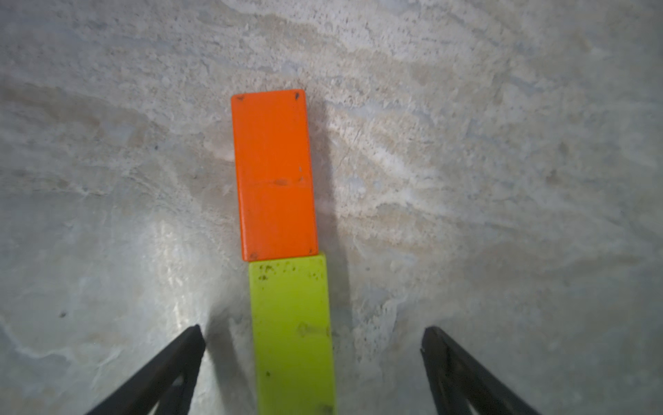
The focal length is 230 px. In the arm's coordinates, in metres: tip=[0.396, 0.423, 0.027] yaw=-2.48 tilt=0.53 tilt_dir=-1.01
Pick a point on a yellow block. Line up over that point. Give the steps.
Yellow block: at (288, 283)
Where the gripper would land: (318, 340)
Offset right in the picture ≈ -0.012 m
Offset up in the picture ≈ 0.023 m
Picture right, in the arm's axes = (cos(yaw), sin(yaw)) = (cos(-2.48), sin(-2.48)) = (-0.789, -0.614)
Picture up, in the arm's axes = (-sin(yaw), cos(yaw)) = (0.614, -0.789)
Move = offset right * picture right + offset up * picture up = -0.012 * (-0.789, -0.614) + 0.023 * (0.614, -0.789) = (0.024, -0.011) m
Target = tip + move = (0.396, 0.423) + (0.024, -0.011) = (0.420, 0.412) m
Length of the move = sqrt(0.024^2 + (-0.011)^2) = 0.026 m
Lined up to begin with (within 0.02 m)? 0.026 >= 0.02, so no
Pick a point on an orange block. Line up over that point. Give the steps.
Orange block: at (270, 128)
Where the gripper would land: (318, 340)
Offset right in the picture ≈ -0.020 m
Offset up in the picture ≈ 0.079 m
Picture right, in the arm's axes = (cos(yaw), sin(yaw)) = (cos(-2.48), sin(-2.48)) = (-0.789, -0.614)
Picture up, in the arm's axes = (-sin(yaw), cos(yaw)) = (0.614, -0.789)
Move = offset right * picture right + offset up * picture up = -0.020 * (-0.789, -0.614) + 0.079 * (0.614, -0.789) = (0.064, -0.050) m
Target = tip + move = (0.396, 0.423) + (0.064, -0.050) = (0.460, 0.373) m
Length of the move = sqrt(0.064^2 + (-0.050)^2) = 0.081 m
Lined up to begin with (within 0.02 m)? 0.081 >= 0.02, so no
